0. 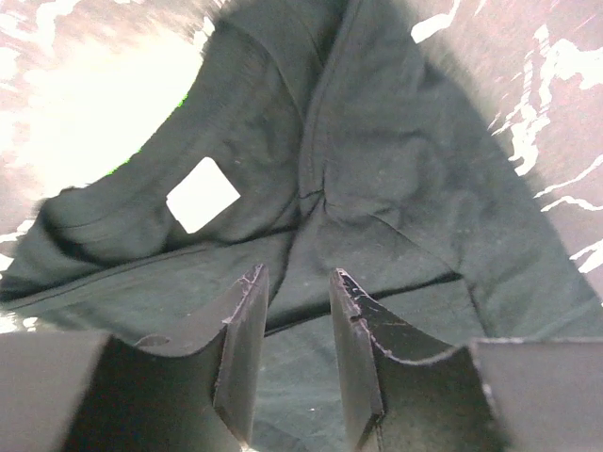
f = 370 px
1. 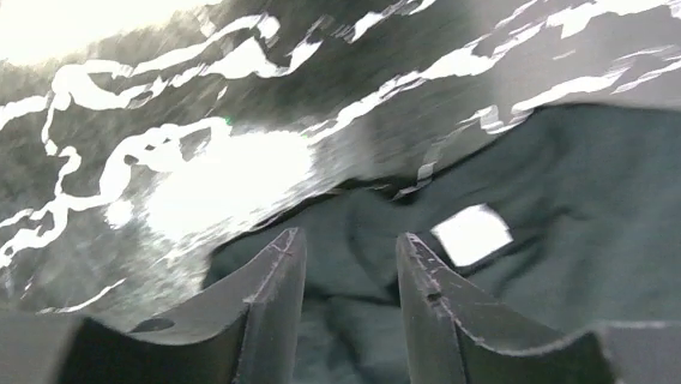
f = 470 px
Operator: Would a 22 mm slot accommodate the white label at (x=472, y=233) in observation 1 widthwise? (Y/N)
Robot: N
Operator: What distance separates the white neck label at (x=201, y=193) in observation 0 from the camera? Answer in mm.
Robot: About 198 mm from the camera.
